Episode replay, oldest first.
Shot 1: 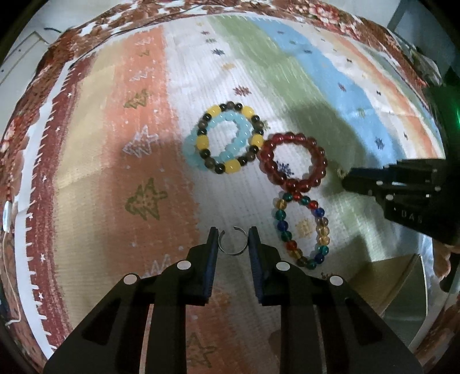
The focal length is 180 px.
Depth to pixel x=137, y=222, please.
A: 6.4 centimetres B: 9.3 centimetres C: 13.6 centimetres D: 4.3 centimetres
C
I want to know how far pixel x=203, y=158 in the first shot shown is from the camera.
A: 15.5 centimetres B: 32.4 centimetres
A
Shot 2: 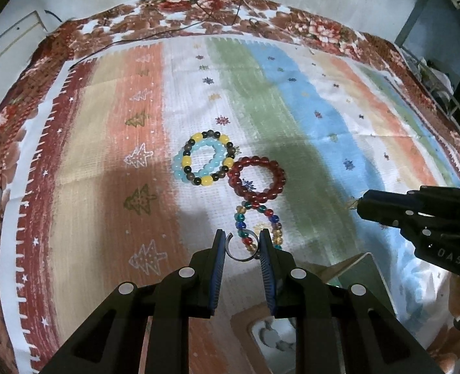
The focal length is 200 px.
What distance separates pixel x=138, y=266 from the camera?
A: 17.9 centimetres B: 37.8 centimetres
A
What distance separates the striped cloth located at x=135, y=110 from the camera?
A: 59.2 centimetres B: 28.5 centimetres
B
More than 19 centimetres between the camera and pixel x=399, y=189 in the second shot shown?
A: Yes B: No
A
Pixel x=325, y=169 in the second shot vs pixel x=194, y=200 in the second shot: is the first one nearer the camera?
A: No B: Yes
A
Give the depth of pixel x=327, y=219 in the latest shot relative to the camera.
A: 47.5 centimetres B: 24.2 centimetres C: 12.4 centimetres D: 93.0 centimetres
B
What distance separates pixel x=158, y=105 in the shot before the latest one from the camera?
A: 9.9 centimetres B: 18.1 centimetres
B
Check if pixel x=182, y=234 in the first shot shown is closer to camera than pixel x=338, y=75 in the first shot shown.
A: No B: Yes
B
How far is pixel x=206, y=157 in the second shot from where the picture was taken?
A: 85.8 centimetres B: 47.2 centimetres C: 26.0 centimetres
C
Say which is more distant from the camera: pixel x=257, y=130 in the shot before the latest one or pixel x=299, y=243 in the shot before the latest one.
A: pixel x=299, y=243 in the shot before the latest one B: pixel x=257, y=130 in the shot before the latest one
B
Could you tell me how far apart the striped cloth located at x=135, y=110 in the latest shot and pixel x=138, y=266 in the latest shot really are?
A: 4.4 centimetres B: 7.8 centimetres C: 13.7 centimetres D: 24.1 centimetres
D
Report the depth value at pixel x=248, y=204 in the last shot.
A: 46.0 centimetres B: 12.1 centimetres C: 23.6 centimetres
C
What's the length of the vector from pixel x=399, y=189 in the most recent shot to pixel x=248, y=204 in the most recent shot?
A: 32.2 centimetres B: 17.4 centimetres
A
